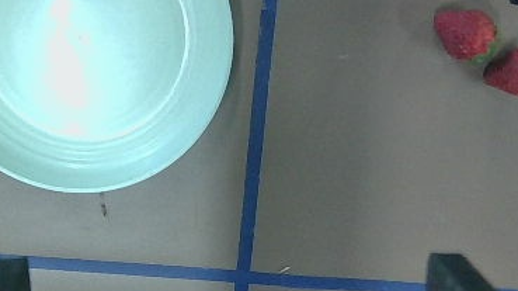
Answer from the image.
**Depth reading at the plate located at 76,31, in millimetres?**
about 424 mm

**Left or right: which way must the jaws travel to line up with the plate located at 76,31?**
left

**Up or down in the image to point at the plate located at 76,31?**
up

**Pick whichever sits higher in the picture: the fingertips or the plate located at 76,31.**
the plate located at 76,31

